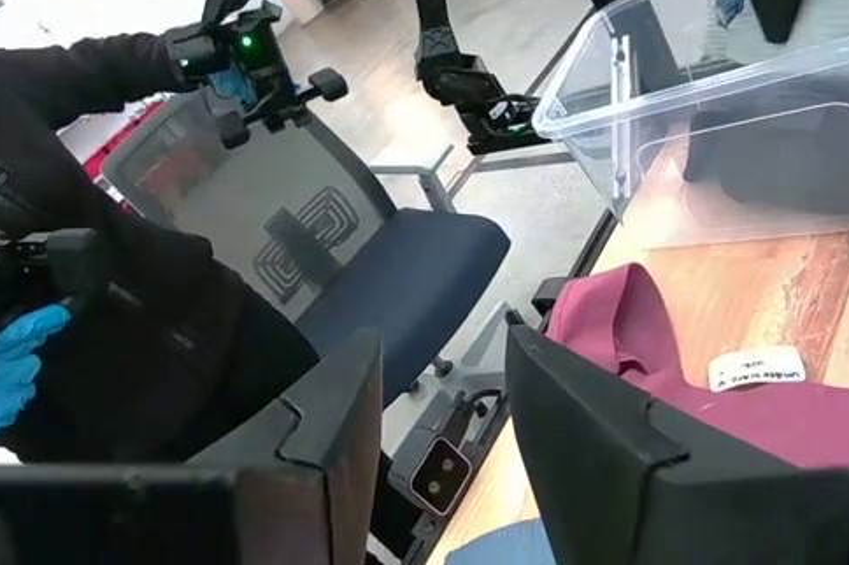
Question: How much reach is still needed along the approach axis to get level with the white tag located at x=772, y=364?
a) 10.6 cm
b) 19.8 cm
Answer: b)

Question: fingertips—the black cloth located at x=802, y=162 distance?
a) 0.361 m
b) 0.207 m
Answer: a)

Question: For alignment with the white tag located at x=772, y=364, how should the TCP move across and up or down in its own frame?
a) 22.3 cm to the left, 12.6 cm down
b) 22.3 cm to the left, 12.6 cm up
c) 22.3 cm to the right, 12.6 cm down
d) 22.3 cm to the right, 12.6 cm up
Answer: c)

